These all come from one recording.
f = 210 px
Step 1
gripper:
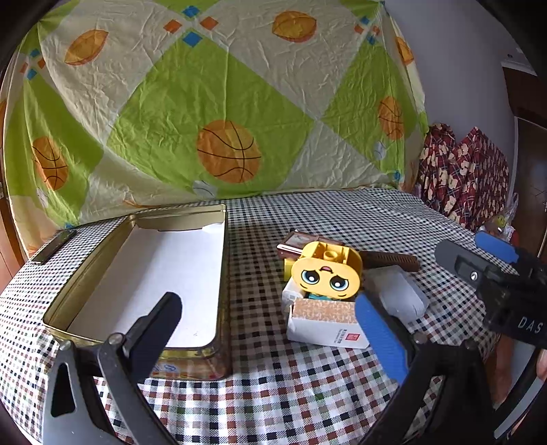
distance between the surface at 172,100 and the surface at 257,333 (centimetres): 48
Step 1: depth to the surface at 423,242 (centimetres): 33
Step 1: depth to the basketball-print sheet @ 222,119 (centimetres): 43
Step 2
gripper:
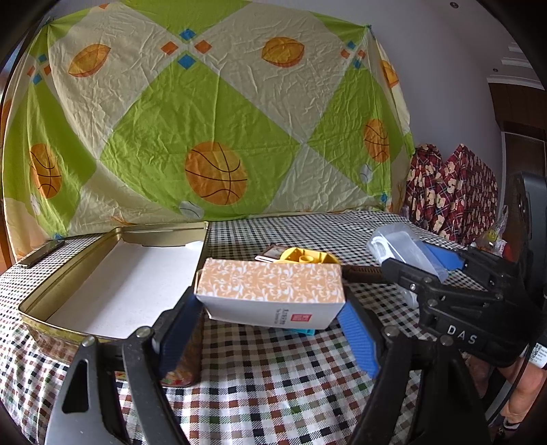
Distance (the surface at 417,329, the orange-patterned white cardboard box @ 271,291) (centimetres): 19
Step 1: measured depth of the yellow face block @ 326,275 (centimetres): 17
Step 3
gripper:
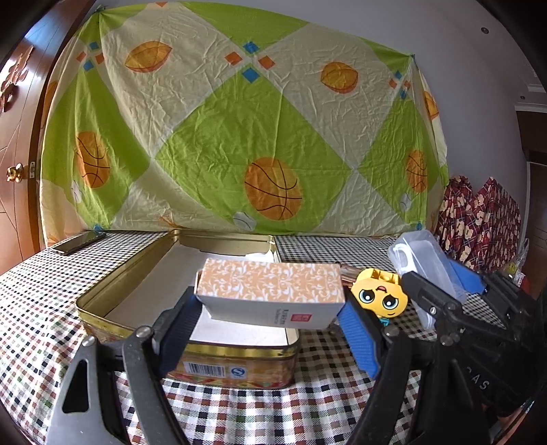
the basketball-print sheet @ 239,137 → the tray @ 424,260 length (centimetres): 47
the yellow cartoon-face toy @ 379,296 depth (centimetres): 18
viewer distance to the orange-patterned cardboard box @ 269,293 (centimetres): 10
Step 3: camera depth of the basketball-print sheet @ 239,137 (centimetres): 47
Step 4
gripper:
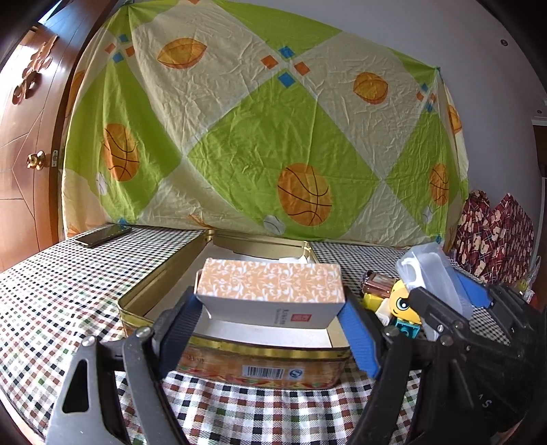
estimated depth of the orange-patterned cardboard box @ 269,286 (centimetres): 10
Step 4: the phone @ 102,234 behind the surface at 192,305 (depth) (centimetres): 29
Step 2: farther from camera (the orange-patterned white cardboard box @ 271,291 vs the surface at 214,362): surface at 214,362
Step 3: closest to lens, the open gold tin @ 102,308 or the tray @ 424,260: tray
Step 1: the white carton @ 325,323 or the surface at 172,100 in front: white carton @ 325,323
